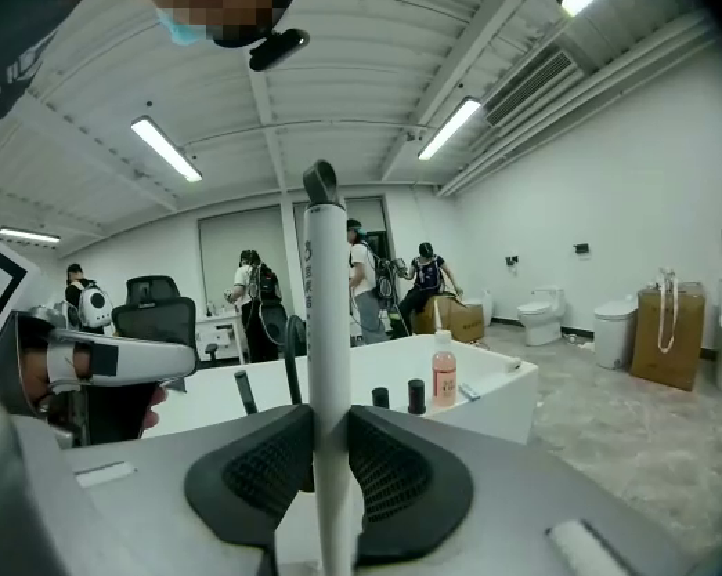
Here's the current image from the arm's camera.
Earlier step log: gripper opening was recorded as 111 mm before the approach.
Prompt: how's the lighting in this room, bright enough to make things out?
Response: Yes, the ceiling tube lights keep the room bright enough to see things clearly.

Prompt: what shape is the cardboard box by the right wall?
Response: It's a rectangular box, standing taller than it is wide.

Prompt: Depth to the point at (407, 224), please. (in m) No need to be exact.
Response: roughly 3.5 meters

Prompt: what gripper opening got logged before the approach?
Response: The logged gripper opening was 111 mm.

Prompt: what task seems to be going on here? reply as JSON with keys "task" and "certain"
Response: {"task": "people wearing backpack rigs seem to be working or recording demos around bathroom fixtures", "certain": false}

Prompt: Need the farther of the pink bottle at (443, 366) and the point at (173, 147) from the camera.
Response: the point at (173, 147)

